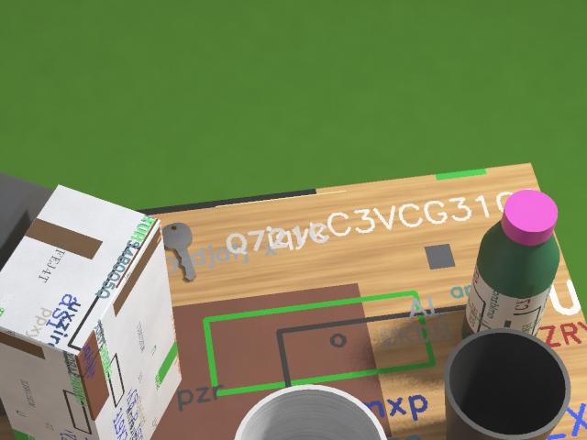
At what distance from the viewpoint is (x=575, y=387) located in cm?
79.2

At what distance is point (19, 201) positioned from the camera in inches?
26.35

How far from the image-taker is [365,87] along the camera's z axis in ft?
6.662

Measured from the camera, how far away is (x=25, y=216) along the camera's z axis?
2.233 feet

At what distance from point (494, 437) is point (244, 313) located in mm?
211

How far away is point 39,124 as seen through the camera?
6.494 ft

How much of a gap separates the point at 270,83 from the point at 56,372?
1.439 metres

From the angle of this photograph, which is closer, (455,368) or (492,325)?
(455,368)

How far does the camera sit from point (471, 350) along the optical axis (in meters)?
0.721

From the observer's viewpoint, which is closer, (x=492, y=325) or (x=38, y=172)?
(x=492, y=325)

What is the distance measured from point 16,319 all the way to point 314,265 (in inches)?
10.83

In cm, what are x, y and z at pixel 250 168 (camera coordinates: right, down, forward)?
(-6.6, -8.0, 193.0)

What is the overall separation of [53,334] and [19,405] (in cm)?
9.1

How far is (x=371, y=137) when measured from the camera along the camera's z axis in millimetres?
1968

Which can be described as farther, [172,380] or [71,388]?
[172,380]

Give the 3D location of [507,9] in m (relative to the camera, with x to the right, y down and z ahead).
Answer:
(0.366, -0.360, 2.139)

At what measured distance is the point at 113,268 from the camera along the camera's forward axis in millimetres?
635
